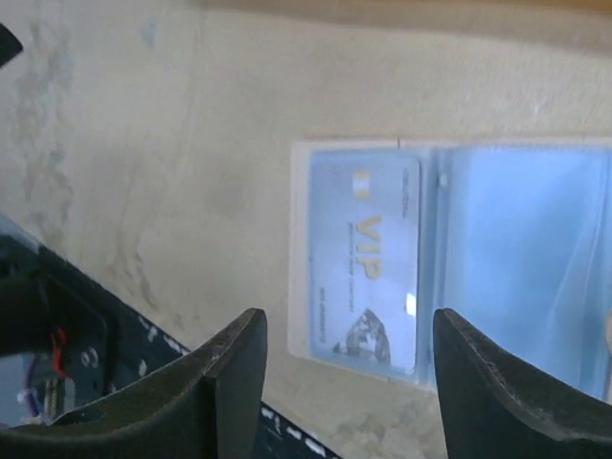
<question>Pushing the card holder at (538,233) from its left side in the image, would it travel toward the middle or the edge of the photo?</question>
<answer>The edge.</answer>
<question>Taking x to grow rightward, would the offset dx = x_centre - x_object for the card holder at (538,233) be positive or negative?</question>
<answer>Negative.</answer>
